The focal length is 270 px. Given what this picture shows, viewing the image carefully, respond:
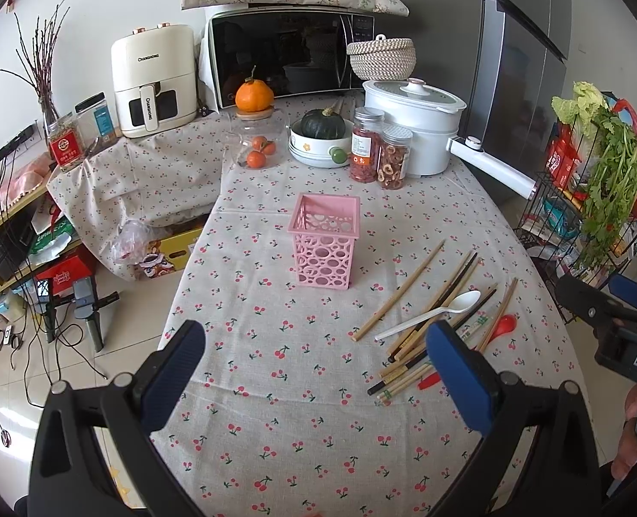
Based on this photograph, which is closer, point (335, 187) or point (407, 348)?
point (407, 348)

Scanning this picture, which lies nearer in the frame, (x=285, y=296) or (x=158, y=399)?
(x=158, y=399)

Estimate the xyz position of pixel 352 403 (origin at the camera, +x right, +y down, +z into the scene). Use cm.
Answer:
(3.6, 15.2, 24.5)

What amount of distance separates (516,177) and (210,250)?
1.856 ft

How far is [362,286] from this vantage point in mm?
351

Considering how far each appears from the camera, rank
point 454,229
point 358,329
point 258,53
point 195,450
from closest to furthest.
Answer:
point 195,450 → point 358,329 → point 454,229 → point 258,53

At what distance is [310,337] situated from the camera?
30.1cm

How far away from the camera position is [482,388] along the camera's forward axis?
0.063 m

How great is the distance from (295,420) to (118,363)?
2.031 ft

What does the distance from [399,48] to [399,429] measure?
683 millimetres

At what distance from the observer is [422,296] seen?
13.32 inches

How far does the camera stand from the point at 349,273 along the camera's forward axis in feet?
1.055

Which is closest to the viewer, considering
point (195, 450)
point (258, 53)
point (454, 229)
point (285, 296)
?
point (195, 450)

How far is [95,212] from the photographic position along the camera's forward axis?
53.2cm

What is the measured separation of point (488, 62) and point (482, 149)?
304 mm

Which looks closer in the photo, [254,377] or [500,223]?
[254,377]

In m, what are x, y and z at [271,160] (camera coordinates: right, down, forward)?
(-0.109, -0.227, 0.577)

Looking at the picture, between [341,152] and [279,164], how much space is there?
160 mm

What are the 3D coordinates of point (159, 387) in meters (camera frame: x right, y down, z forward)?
(-0.051, 0.042, 0.067)

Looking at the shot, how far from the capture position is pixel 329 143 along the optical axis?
0.490 metres

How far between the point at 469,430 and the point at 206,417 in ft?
0.924

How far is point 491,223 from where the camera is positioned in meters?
0.439

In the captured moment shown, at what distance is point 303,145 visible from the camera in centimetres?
51.2
